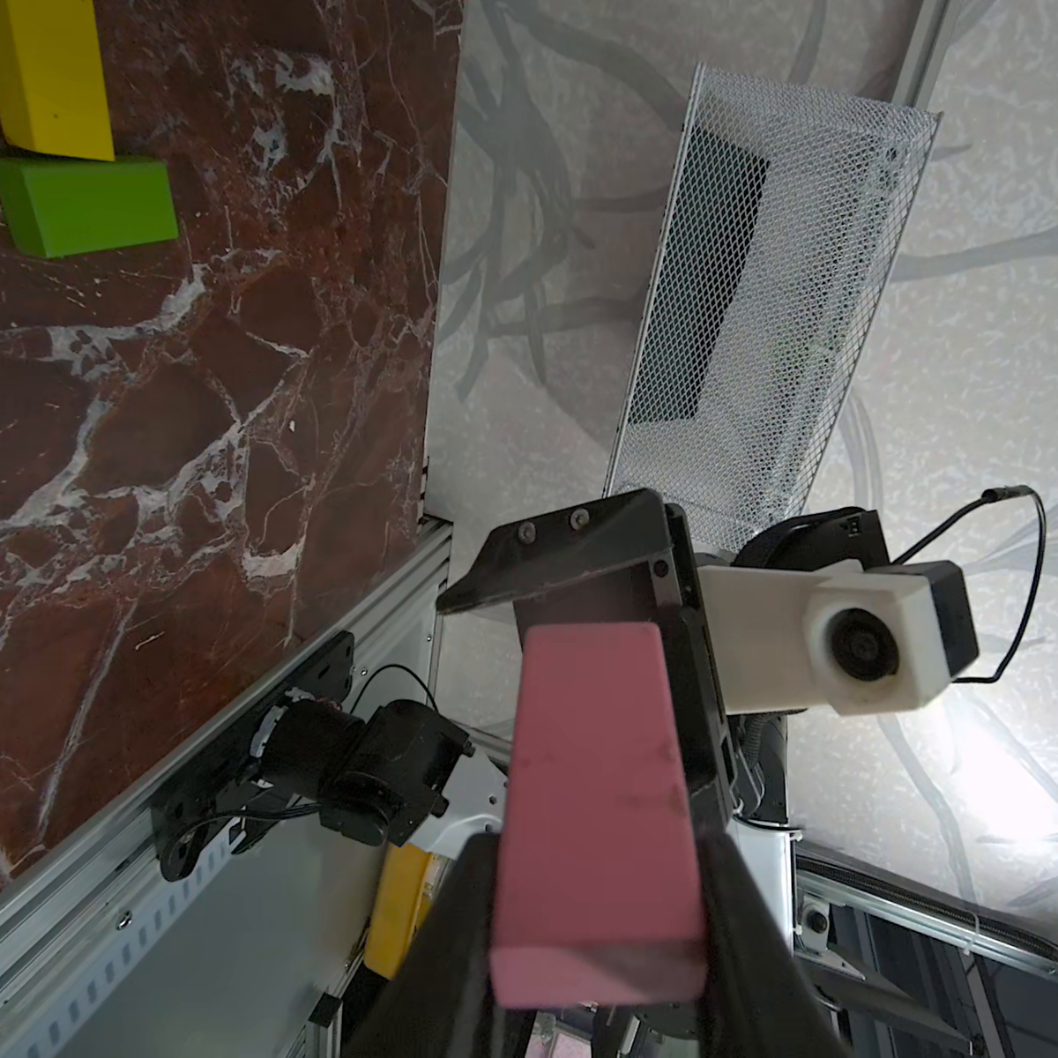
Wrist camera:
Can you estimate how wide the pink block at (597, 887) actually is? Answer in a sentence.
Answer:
A gripper closing on the pink block at (597, 887) needs an opening of about 2.8 cm.
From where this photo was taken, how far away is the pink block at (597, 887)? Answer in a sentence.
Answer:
The camera is separated from the pink block at (597, 887) by 8.3 cm.
